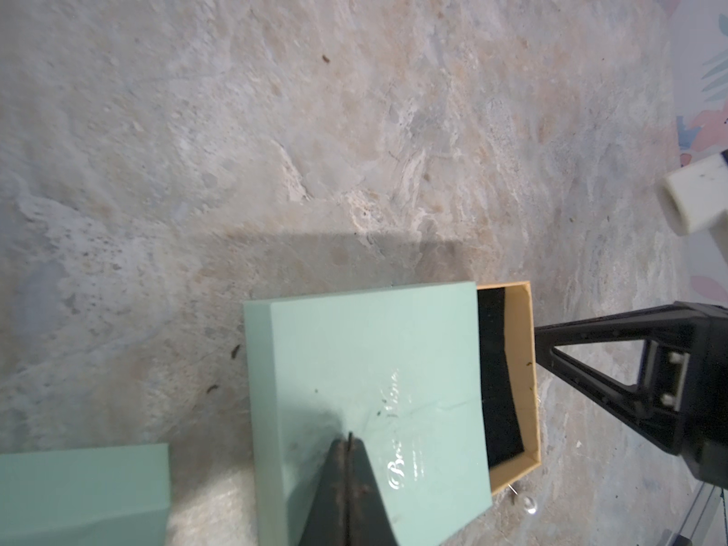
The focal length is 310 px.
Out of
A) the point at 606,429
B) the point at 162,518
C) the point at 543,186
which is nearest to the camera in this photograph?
the point at 162,518

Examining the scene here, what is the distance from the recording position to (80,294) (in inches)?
3.48

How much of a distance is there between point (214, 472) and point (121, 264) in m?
0.075

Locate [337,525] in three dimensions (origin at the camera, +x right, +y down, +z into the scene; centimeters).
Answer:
(-0.6, 4.9, 6.2)

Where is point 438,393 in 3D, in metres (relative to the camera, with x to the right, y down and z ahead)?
(0.029, 0.045, 0.122)

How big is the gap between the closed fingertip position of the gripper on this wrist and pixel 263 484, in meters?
0.035

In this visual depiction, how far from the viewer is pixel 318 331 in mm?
94

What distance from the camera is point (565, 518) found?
244 mm

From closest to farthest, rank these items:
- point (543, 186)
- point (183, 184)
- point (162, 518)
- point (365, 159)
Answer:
point (162, 518) → point (183, 184) → point (365, 159) → point (543, 186)

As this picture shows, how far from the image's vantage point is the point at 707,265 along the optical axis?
483mm

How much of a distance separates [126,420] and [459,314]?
12.5 centimetres

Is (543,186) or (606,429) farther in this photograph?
(606,429)

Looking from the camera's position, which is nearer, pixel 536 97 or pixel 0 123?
pixel 0 123

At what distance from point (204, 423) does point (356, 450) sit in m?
0.058

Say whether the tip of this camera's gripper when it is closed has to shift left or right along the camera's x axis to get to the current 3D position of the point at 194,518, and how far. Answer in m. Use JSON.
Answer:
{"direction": "left", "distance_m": 0.054}

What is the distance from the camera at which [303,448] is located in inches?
3.50

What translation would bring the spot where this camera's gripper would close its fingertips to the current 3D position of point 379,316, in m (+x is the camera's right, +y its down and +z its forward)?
(0.010, -0.037, 0.013)

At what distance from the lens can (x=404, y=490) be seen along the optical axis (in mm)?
110

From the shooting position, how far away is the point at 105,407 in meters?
0.090

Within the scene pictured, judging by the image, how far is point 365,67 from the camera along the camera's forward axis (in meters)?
0.154

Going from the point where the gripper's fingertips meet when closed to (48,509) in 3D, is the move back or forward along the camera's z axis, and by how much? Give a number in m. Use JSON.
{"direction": "back", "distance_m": 0.034}

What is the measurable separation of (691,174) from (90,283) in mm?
267

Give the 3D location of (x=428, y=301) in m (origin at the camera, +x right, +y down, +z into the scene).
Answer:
(0.025, 0.011, 0.121)

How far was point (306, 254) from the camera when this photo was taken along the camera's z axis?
131 mm

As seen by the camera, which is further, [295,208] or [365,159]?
[365,159]

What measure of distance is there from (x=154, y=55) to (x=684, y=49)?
70.2 centimetres

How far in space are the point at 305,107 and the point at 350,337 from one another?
0.097 meters
